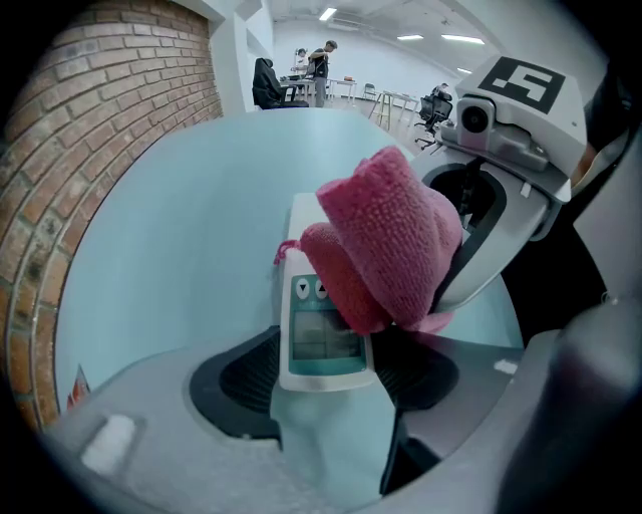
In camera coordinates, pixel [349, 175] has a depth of 8 in.
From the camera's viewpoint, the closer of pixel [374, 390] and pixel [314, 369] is pixel [314, 369].
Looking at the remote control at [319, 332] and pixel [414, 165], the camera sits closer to the remote control at [319, 332].
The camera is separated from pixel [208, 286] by 4 in.
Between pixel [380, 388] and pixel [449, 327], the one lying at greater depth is pixel [449, 327].
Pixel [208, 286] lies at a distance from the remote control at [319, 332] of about 4 in.
